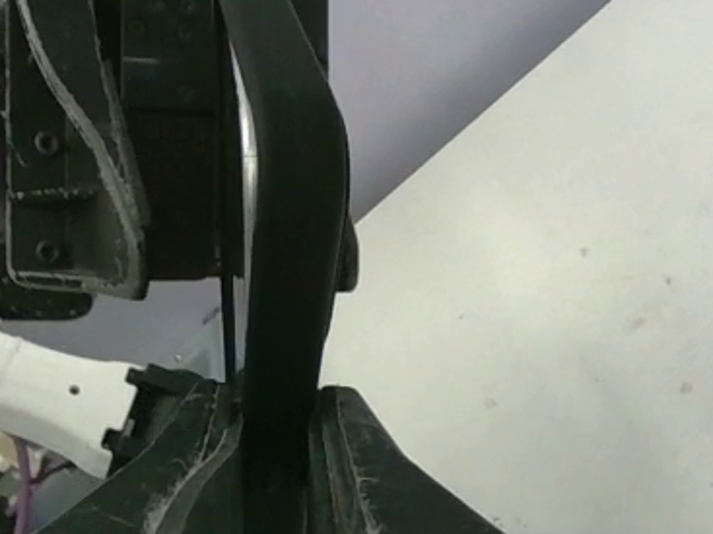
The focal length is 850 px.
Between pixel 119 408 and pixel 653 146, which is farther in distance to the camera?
pixel 653 146

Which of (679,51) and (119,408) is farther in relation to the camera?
(679,51)

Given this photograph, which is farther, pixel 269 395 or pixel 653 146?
pixel 653 146

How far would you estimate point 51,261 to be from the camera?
220 millimetres

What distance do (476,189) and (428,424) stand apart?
218mm

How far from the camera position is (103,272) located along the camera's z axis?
20.3 centimetres

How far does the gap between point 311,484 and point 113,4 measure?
17.1 cm

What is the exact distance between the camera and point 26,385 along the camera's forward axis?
0.519m

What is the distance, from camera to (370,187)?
0.831 metres

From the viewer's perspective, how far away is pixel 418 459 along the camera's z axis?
0.567 metres

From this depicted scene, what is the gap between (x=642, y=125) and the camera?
61.7cm

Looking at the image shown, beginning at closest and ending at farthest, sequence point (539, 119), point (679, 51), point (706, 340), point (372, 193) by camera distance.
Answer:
point (706, 340) → point (679, 51) → point (539, 119) → point (372, 193)

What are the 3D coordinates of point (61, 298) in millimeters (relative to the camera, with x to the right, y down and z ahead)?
(-134, 14, 372)

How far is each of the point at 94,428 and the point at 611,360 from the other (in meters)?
0.319

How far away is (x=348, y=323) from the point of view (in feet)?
2.340

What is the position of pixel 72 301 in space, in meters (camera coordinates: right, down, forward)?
(-0.130, 0.016, 0.376)

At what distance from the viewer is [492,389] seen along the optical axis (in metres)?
0.558

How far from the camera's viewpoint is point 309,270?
0.120 meters

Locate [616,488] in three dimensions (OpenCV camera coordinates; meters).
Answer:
(0.138, 0.118, 0.456)

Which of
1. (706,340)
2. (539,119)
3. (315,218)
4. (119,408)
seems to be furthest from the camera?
(539,119)

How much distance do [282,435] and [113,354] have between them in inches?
31.25

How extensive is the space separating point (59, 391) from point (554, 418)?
1.011ft

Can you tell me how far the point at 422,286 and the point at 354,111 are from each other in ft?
0.663
